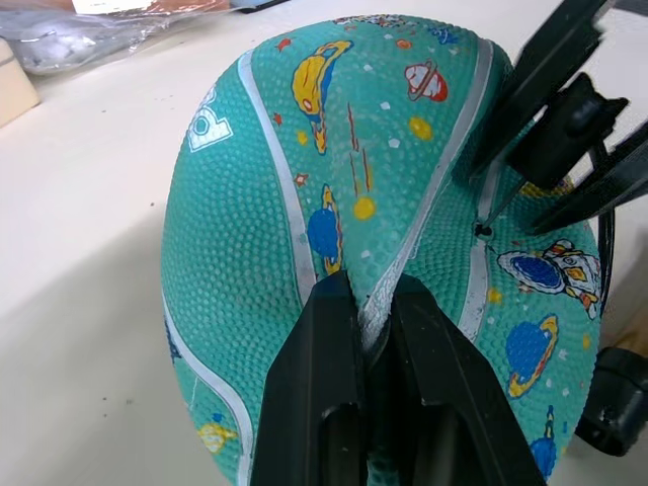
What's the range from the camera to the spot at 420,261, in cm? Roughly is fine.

I'd estimate 11 centimeters.

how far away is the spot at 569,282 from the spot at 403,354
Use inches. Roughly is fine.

Somewhere around 3 inches.

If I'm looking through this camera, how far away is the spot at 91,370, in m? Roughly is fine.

Approximately 0.19 meters.

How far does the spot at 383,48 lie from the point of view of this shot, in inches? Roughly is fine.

Maybe 4 inches.

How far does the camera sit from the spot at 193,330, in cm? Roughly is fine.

Approximately 12 centimeters.

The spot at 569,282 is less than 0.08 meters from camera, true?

No.

